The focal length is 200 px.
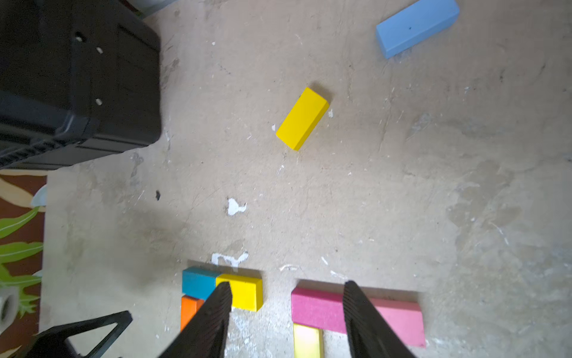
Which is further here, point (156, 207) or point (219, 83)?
point (156, 207)

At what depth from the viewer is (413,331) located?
0.172 metres

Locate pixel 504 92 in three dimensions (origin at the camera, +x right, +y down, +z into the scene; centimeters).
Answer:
(18.5, -6.7, 16.9)

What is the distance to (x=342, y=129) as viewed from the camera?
0.220 m

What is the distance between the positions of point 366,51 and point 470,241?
195mm

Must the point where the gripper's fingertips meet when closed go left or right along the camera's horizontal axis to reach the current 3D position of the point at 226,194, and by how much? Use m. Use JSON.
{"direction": "left", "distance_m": 0.080}

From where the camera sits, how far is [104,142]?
0.944 feet

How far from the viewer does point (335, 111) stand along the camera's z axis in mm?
224

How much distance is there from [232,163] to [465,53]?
267 millimetres

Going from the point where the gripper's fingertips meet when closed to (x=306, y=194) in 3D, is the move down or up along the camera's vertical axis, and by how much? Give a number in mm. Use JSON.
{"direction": "up", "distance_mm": 33}

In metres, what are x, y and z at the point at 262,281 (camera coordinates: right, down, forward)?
(-0.027, 0.118, 0.247)

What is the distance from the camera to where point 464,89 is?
18.0 cm

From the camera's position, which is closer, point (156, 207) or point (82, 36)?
point (82, 36)

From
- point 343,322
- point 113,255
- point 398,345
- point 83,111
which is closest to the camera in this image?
point 398,345

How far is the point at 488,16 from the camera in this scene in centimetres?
17.6

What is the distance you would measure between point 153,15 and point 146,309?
473 millimetres

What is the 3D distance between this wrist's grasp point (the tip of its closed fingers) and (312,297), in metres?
0.133

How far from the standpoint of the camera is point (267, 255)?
247mm

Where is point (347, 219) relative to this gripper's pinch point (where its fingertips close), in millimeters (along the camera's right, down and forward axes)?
(66, -10, 118)

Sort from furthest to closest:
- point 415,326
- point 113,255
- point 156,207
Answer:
point 113,255, point 156,207, point 415,326

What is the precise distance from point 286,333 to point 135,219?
303 millimetres

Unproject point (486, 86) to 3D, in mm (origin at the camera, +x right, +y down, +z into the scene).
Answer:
(175, -74, 174)

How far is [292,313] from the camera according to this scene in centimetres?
21.5

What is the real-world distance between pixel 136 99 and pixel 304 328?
14.19 inches

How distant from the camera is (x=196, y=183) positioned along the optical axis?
29.8 centimetres

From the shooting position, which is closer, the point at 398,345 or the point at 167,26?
the point at 398,345

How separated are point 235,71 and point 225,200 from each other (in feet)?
0.549
